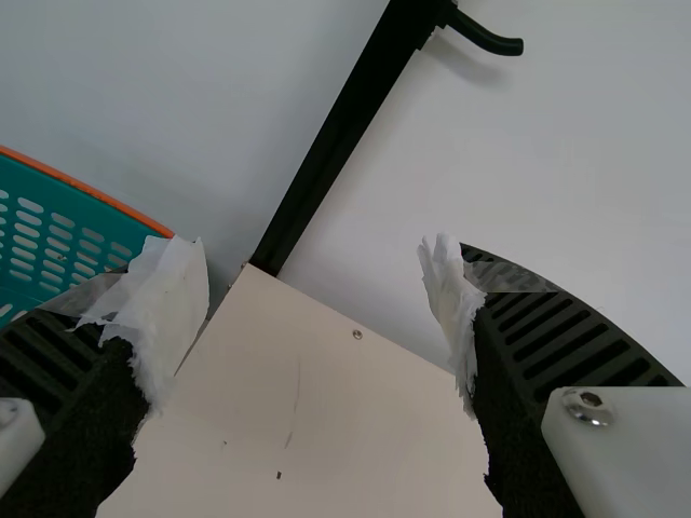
1. Estimate the distance that separates the point at x=580, y=250 and the teal basket at pixel x=65, y=231.
A. 24.0 inches
B. 40.3 inches
A. 24.0 inches
2. Give me the direct distance from the point at x=256, y=101 to the point at x=76, y=76.
A. 1.9 inches
B. 9.0 inches
C. 0.9 inches
D. 4.2 inches
B. 9.0 inches
3. Can you tell how far the point at x=499, y=208 is from the camera?
A. 19.5 inches
B. 33.4 inches
A. 19.5 inches
4. Tell me the distance from the viewpoint to the teal basket at pixel x=65, y=231.
A. 19.1 inches
B. 11.3 inches
A. 19.1 inches
5. Is the point at x=580, y=250 further away from the camera than the point at x=682, y=130?
A. Yes
B. No
A. Yes
6. Depth reading at the point at x=544, y=437?
A. 4.5 inches
B. 1.6 inches
C. 2.7 inches
C. 2.7 inches
